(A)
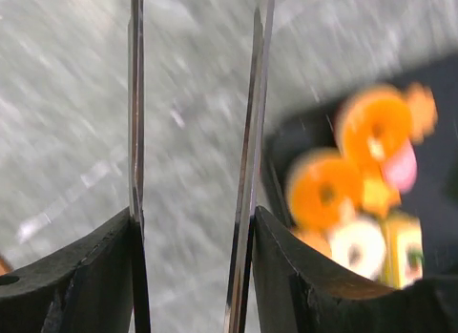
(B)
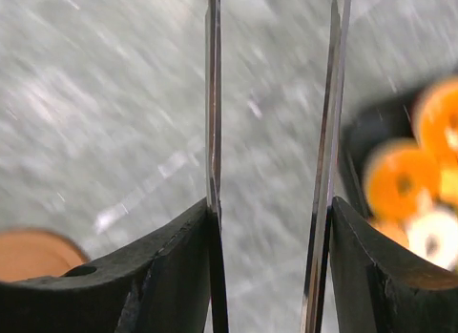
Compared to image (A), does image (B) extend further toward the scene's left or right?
left
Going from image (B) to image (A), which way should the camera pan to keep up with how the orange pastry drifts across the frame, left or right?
left
